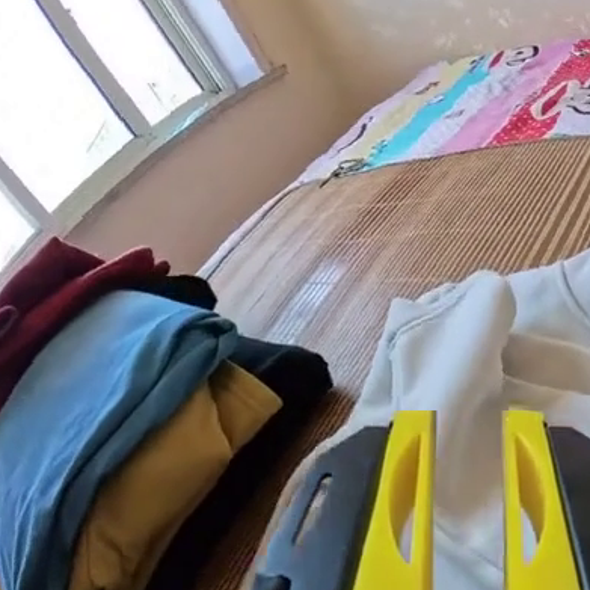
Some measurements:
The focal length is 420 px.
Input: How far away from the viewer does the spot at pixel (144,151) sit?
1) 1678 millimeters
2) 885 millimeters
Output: 1
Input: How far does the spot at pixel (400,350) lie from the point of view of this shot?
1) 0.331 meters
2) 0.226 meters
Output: 1
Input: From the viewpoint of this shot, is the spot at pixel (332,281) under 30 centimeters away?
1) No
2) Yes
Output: 1
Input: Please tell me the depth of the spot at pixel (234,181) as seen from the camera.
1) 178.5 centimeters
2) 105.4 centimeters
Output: 1
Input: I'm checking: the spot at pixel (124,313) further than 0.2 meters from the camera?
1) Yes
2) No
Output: 1
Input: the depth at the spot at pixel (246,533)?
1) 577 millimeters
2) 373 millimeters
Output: 2
